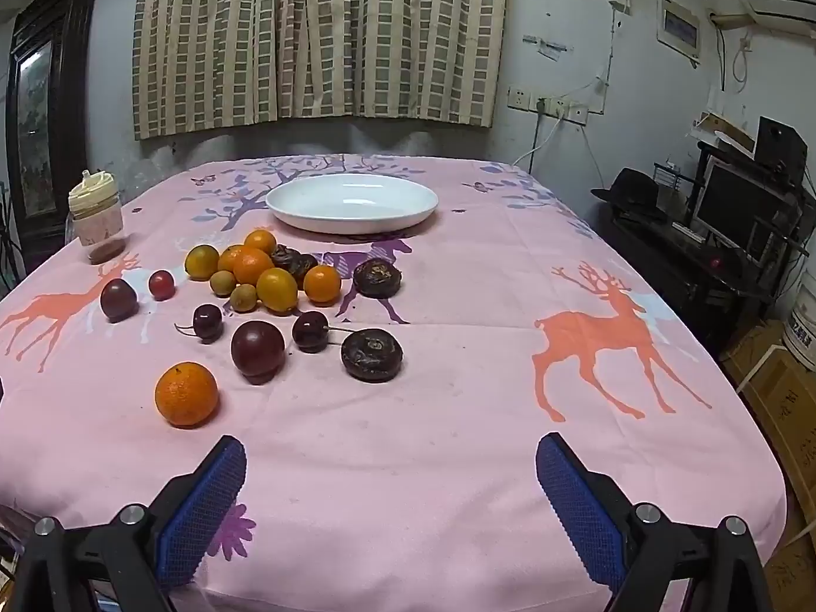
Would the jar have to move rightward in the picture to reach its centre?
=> yes
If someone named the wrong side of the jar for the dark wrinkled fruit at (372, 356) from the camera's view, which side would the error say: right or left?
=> left
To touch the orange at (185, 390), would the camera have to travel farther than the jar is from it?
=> no
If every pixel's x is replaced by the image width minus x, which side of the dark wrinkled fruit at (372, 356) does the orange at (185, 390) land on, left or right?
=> right
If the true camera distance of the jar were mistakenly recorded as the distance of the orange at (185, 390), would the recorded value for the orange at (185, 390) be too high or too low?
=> too high
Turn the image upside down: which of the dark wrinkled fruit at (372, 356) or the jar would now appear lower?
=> the jar
